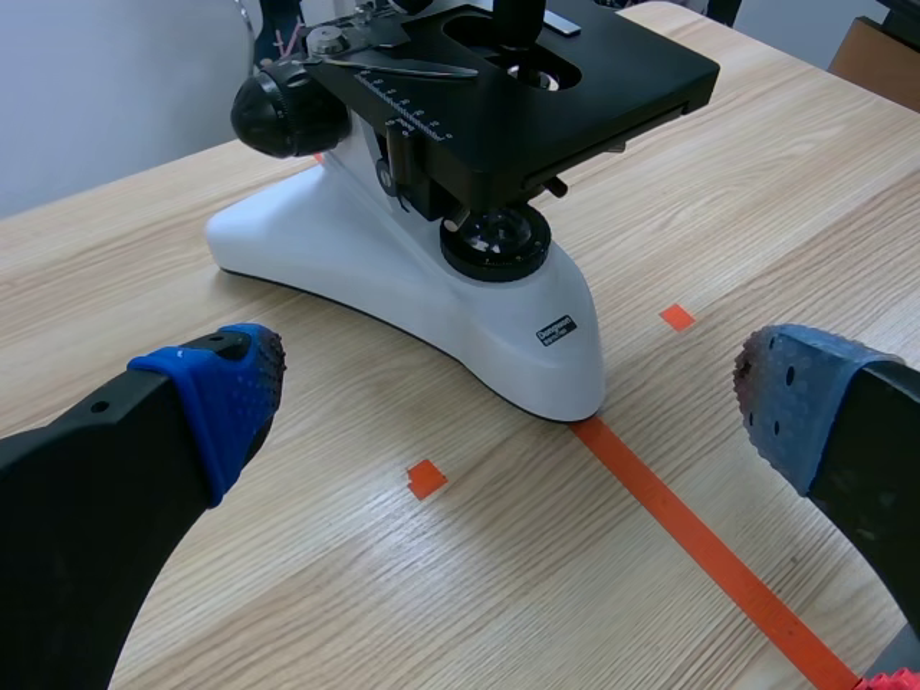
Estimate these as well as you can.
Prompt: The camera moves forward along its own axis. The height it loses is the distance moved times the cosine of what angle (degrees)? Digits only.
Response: 39

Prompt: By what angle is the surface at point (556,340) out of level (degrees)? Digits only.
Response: 22

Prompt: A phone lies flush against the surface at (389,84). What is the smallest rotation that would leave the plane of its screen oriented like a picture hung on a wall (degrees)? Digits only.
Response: 85

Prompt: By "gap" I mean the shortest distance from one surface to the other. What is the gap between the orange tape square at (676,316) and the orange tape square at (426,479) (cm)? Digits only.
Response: 19.7

